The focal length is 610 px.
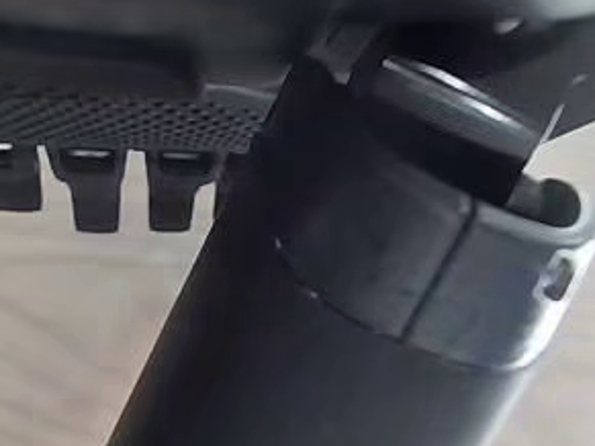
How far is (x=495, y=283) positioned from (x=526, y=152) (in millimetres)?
11

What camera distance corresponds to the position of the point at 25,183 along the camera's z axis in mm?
126

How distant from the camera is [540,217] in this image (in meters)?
0.060

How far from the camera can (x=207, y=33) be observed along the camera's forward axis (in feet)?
0.185

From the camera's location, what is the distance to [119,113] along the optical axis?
0.241 ft

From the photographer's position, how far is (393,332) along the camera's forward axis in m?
0.053

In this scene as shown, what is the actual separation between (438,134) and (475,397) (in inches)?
0.90

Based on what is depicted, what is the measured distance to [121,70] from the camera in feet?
0.203

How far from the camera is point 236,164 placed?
11.4 cm

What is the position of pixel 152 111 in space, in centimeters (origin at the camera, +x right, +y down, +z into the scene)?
(-1.7, -1.3, 7.3)

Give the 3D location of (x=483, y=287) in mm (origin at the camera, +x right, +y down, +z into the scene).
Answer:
(15, 6, 55)

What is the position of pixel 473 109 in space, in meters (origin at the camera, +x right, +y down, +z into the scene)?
(0.014, -0.009, 0.056)

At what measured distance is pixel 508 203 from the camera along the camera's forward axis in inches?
2.33

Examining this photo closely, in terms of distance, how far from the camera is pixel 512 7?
0.058 metres

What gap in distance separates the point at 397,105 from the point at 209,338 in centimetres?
2.6
